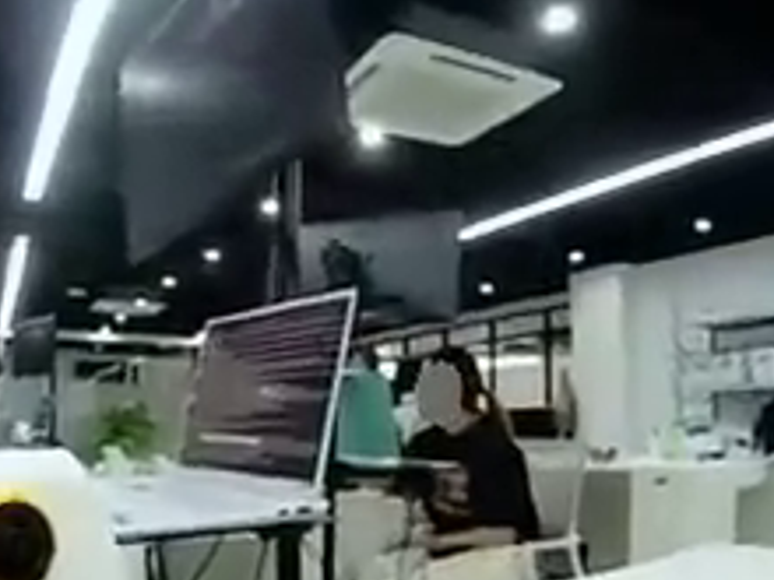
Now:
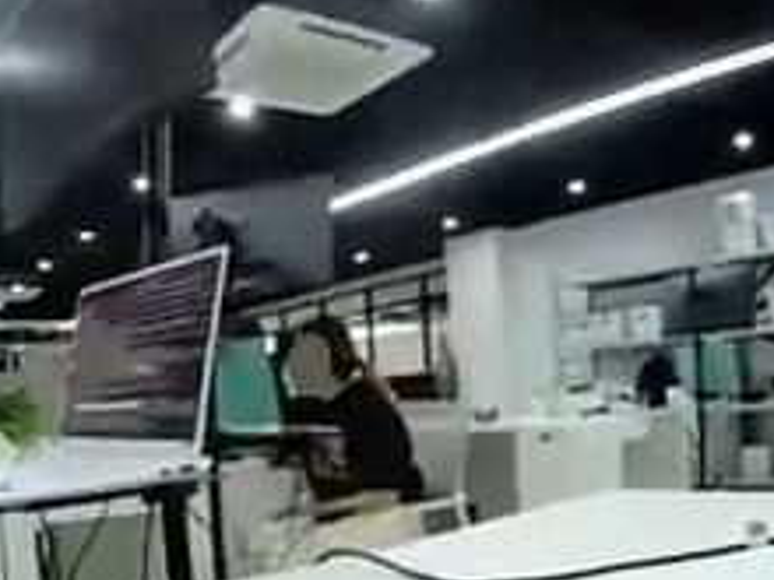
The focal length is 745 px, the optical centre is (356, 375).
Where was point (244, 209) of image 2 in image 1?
[372, 240]
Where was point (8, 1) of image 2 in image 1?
[136, 28]
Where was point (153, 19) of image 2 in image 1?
[282, 55]
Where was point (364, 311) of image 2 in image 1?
[487, 341]
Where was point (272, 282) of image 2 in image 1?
[397, 314]
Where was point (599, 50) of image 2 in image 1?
[725, 87]
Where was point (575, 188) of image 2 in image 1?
[700, 226]
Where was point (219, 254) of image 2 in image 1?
[347, 297]
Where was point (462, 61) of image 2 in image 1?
[588, 95]
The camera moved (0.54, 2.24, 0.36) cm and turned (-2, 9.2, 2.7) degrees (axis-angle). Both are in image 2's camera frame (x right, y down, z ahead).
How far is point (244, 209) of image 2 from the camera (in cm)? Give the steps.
In image 1: (372, 240)
Lens distortion: small
With the camera's turn undone = (372, 240) rotated by (2, -9.2, -2.7) degrees = (244, 214)
Disparity in y = 214 − 209 = 5 px, too small to triangulate
Depth ≈ 214.5 cm
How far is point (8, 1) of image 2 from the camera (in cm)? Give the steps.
In image 1: (136, 28)
Lens distortion: too large to triangulate
Depth ≈ 275.1 cm
